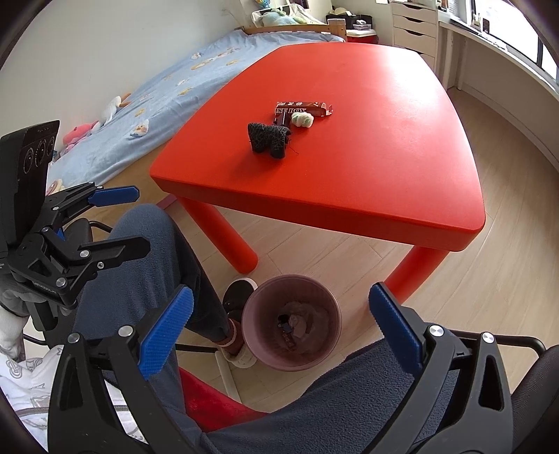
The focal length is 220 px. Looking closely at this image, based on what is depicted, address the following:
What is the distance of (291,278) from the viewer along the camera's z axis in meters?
0.460

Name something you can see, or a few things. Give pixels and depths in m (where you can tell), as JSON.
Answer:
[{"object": "mauve trash bin", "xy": [291, 331], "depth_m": 0.562}, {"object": "office chair", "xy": [539, 394]}, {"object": "blue cover", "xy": [167, 91], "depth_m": 0.869}, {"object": "pale green crumpled wad", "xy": [303, 120], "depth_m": 0.270}, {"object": "red table", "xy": [384, 167], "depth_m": 0.217}]

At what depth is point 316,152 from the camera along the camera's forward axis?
0.253 metres

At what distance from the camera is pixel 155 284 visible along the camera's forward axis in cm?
24.4

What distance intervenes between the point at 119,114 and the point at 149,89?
0.884ft

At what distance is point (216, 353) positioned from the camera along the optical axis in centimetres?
56.9

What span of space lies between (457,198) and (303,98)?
0.975 ft

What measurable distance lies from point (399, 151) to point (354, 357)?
0.251m

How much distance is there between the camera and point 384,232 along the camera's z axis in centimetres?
20.8

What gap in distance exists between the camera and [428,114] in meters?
0.252

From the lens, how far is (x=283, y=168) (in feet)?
0.818

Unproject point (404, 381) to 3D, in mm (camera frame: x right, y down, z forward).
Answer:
(105, 130, 122)

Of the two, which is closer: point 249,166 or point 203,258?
point 249,166

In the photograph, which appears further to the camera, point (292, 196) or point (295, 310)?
point (295, 310)

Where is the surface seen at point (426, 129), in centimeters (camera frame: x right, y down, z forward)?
(21.5, -14.1, 23.5)

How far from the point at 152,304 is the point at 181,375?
0.143 m

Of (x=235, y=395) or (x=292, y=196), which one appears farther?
(x=235, y=395)

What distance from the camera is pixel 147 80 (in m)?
1.190
